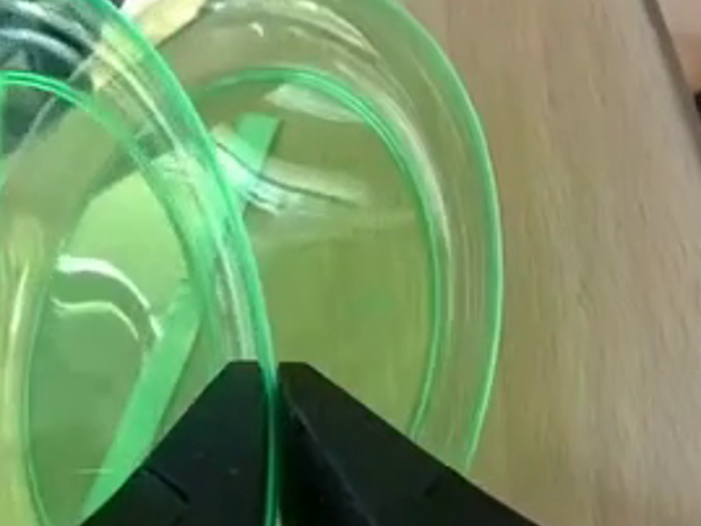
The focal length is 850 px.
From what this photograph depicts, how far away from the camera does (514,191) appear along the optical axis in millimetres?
139

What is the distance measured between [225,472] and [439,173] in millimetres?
83

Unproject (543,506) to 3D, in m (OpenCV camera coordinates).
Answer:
(0.026, 0.034, 0.123)

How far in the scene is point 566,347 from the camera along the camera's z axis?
0.127 metres

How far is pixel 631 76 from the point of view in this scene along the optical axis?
134 mm

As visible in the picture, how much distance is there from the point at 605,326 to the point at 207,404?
6.3 cm

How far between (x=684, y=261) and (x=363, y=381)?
0.167 ft

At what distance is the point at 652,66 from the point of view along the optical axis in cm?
13.3

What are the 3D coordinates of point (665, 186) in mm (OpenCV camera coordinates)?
(43, -11, 126)

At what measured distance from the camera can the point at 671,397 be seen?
0.387ft

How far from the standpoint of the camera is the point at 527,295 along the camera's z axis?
0.437 ft

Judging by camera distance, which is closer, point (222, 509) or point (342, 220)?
point (222, 509)

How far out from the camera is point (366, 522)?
6.8 cm

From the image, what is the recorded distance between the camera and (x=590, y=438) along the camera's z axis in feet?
0.400

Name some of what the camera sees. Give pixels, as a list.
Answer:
- green plate [392,170]

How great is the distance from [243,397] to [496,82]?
0.079m
